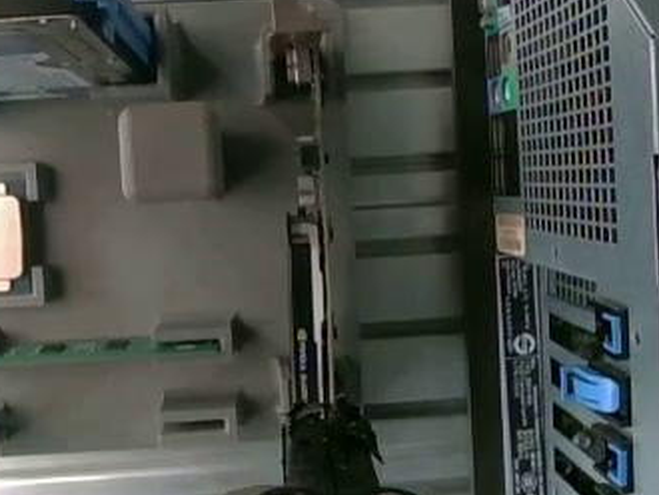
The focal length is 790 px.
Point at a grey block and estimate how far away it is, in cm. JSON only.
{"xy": [168, 140], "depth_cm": 23.0}
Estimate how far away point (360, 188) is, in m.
0.379
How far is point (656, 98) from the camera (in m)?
0.211
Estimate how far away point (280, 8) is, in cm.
24.9
